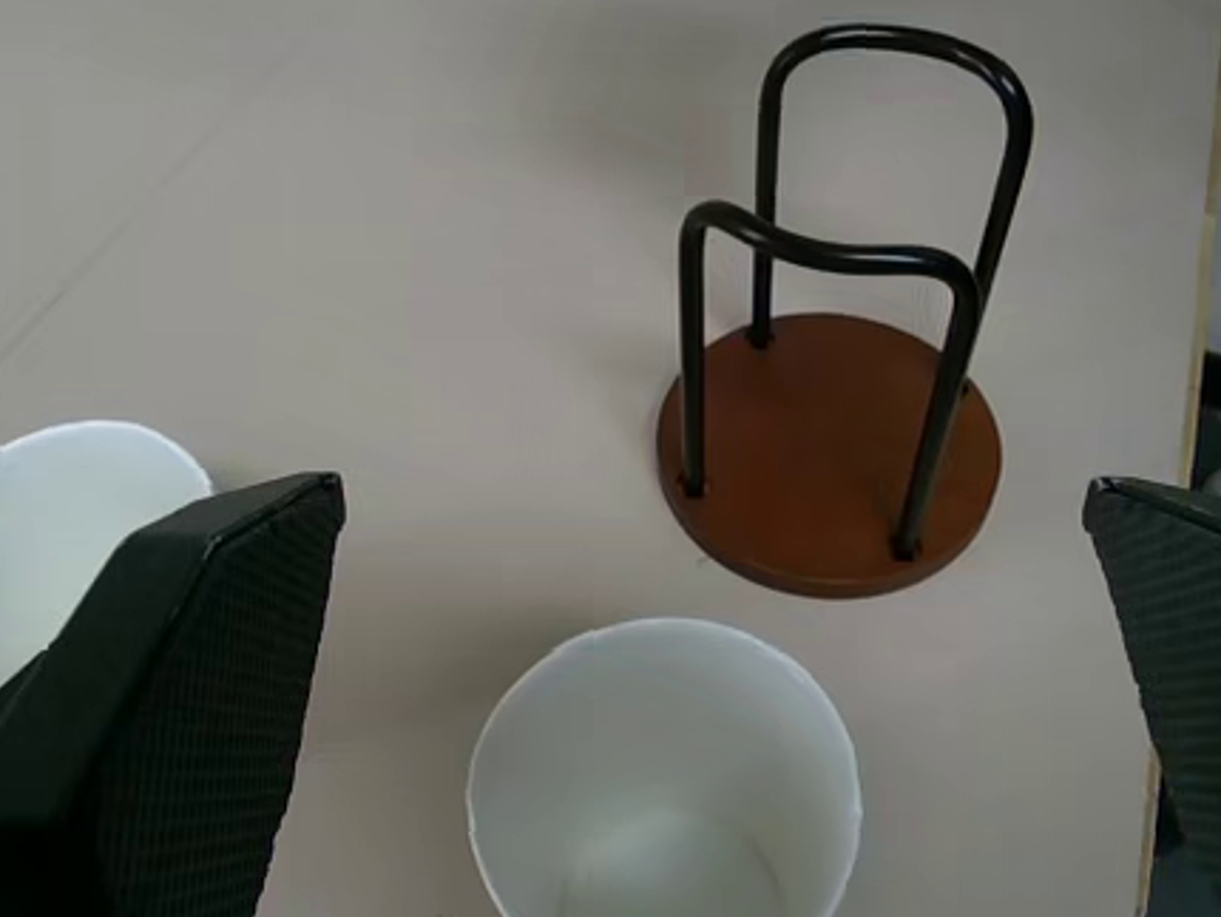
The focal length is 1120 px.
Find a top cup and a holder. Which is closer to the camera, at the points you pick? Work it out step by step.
Top cup: at (9, 543), depth ≈ 27.2 cm
Holder: at (841, 424), depth ≈ 34.4 cm
Compare the depths: 27.2 < 34.4
Closer: top cup
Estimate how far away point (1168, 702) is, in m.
0.091
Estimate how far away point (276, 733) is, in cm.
8.5
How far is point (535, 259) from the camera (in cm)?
41.0
